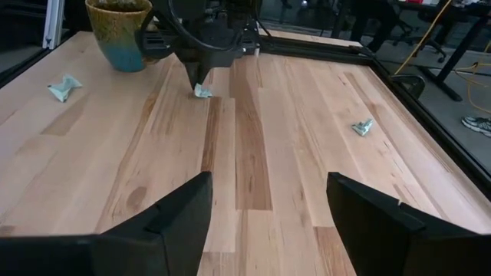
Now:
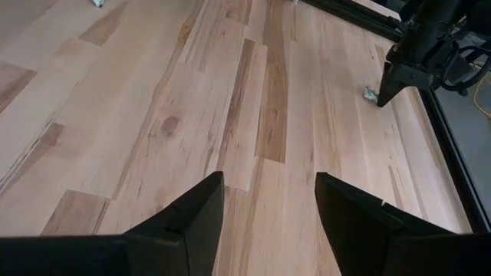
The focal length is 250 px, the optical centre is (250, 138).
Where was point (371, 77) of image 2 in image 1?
[348, 101]
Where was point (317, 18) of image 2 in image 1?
[281, 63]
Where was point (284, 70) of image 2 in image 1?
[255, 115]
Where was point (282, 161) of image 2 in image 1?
[269, 208]
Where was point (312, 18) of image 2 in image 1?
[276, 64]
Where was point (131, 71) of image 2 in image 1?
[94, 152]
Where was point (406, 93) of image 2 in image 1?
[389, 107]
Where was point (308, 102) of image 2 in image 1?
[287, 139]
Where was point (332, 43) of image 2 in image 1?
[300, 80]
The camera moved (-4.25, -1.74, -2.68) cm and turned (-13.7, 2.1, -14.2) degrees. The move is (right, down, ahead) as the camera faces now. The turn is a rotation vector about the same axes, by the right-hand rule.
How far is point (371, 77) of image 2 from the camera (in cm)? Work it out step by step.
Same point in image 1: (348, 101)
Lens distortion: small
With the camera's turn undone = (348, 101) rotated by (13.7, -2.1, 14.2) degrees = (356, 64)
Parallax in x = 356 - 371 = -15 px
Pixels from centre = 356 - 250 = 106 px
Depth = (focal length * move right - pixels from centre * move ahead) / parallax = (250 * (-4.25) - 106 * (-2.68)) / (-15) = (-1062.5 - (-284.08)) / (-15) = -778.42 / (-15) = 51.9 cm
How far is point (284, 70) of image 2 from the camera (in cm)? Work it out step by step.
Same point in image 1: (255, 115)
Lens distortion: small
With the camera's turn undone = (255, 115) rotated by (13.7, -2.1, 14.2) degrees = (259, 54)
Parallax in x = 259 - 284 = -25 px
Pixels from centre = 259 - 250 = 9 px
Depth = (focal length * move right - pixels from centre * move ahead) / parallax = (250 * (-4.25) - 9 * (-2.68)) / (-25) = (-1062.5 - (-24.12)) / (-25) = -1038.38 / (-25) = 41.5 cm
